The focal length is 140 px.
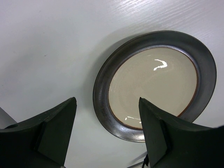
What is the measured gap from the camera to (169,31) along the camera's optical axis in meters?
0.197

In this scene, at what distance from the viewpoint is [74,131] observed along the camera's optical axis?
289 millimetres

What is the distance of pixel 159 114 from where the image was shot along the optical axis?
96 millimetres

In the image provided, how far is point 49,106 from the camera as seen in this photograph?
256mm

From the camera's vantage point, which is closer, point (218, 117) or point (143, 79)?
point (143, 79)

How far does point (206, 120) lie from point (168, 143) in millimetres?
320

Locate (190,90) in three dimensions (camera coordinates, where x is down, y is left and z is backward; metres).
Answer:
(0.012, -0.151, -0.266)

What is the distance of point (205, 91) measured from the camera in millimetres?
257

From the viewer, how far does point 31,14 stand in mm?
192

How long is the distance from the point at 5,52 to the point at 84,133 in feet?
0.670

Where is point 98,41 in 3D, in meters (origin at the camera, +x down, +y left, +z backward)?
(-0.068, 0.024, -0.217)

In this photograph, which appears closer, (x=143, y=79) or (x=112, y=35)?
(x=112, y=35)

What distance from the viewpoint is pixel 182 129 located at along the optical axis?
62 millimetres

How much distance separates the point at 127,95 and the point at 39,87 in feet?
0.517

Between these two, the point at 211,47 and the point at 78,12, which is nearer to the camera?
the point at 78,12

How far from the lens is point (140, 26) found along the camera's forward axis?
214mm

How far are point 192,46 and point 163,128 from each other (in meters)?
0.186
